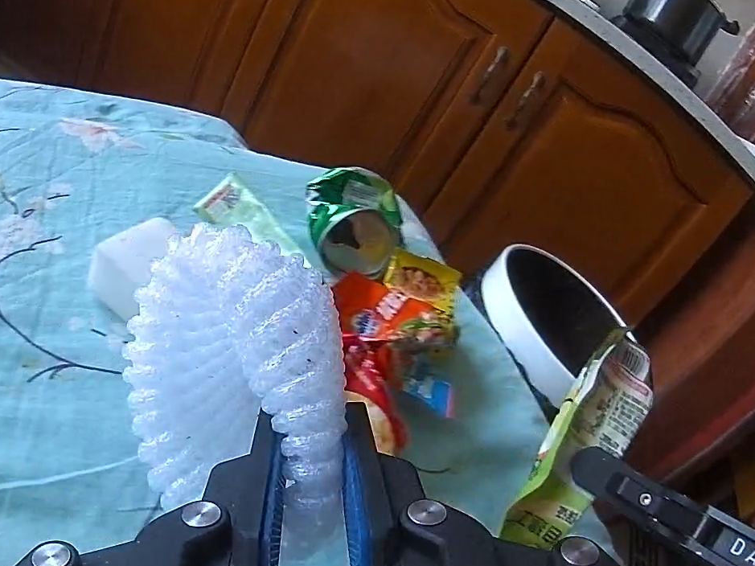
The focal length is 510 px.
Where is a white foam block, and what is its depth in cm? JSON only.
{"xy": [124, 259], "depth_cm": 24.8}
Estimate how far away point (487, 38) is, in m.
0.741
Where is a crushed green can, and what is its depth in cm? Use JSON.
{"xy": [355, 219], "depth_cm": 35.3}
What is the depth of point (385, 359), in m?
0.254
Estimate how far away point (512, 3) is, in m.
0.691
